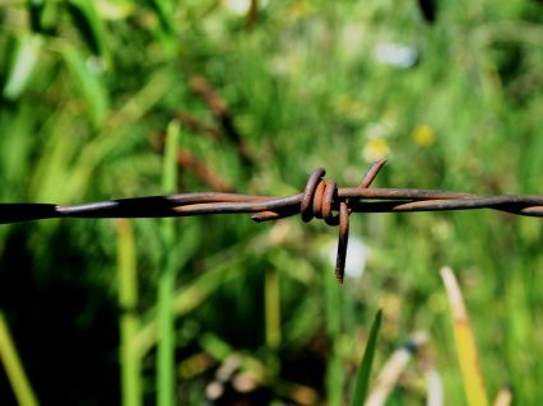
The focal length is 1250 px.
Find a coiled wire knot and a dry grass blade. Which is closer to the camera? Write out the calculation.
Coiled wire knot: pixel (325, 206), depth ≈ 34.2 cm
Dry grass blade: pixel (394, 369), depth ≈ 48.7 cm
Compare the depths: 34.2 < 48.7
Closer: coiled wire knot
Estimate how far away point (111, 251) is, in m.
0.647
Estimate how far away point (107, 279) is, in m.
0.654
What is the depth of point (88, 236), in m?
0.643
